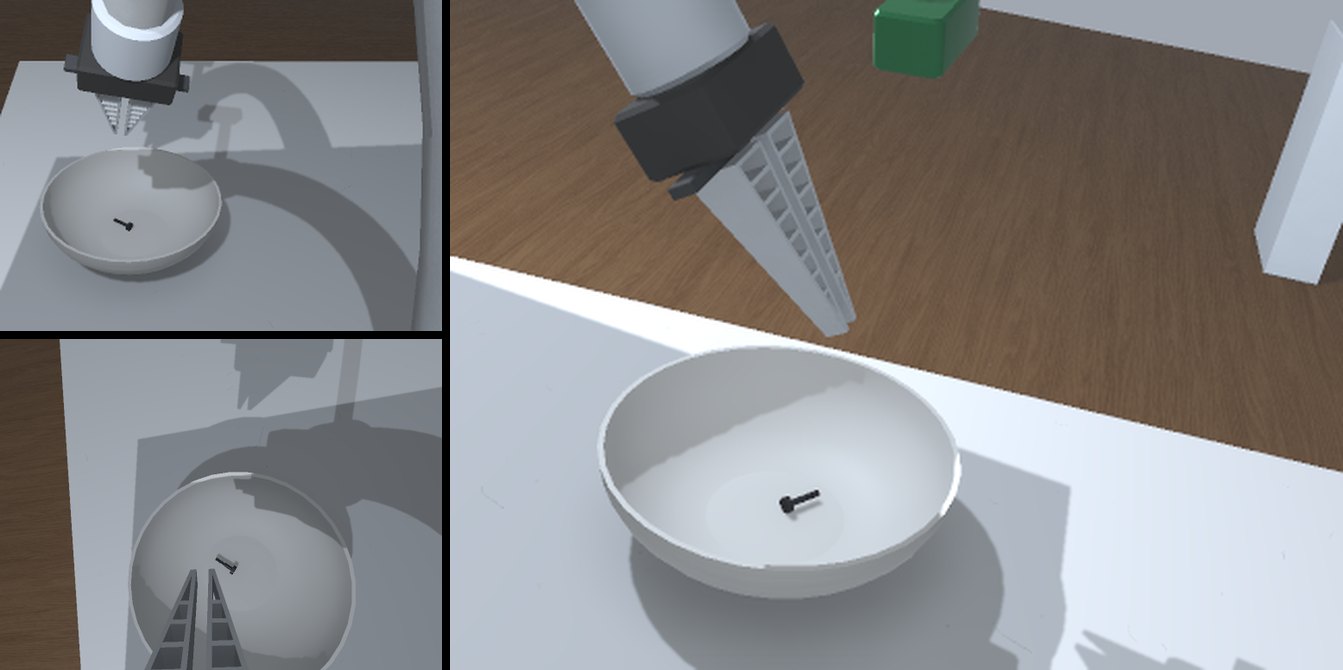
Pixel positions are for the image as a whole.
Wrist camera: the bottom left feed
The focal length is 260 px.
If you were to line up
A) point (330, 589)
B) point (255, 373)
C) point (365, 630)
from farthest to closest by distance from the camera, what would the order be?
point (255, 373), point (365, 630), point (330, 589)

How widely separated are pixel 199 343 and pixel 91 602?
32.5 centimetres

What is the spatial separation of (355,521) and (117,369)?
32.3cm

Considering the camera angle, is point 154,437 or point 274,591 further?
point 154,437

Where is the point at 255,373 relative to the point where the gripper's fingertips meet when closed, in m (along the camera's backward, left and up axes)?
(-0.139, -0.049, 0.190)

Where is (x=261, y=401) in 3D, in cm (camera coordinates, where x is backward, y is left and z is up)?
(-28.8, -4.5, 11.4)

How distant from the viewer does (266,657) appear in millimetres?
244

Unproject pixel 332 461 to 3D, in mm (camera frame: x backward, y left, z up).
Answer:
(-273, -117, 45)

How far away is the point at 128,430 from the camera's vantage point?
30.8 cm

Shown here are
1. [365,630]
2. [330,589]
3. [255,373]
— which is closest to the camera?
[330,589]

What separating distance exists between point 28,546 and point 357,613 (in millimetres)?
1256

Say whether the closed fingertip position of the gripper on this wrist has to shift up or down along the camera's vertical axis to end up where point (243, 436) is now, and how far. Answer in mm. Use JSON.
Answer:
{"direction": "up", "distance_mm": 118}

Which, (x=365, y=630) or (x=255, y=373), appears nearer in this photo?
(x=365, y=630)

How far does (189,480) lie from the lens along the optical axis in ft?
0.96

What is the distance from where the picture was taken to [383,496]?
0.26 metres

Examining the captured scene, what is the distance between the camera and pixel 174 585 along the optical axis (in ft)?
0.89

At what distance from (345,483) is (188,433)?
0.18m

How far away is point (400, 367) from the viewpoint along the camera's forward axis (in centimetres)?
27.1

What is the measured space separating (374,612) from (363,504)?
10.7 centimetres

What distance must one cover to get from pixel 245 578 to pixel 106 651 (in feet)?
0.58

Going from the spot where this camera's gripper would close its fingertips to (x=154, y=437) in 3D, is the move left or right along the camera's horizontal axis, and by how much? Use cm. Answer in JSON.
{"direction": "left", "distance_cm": 6.6}

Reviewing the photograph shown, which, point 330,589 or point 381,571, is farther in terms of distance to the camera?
point 381,571

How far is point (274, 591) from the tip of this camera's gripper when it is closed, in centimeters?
13.9

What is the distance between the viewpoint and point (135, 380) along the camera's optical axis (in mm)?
312

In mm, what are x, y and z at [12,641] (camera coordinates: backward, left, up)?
(-1064, 850, -558)

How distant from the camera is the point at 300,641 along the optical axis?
0.784 feet

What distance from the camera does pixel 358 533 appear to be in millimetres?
264
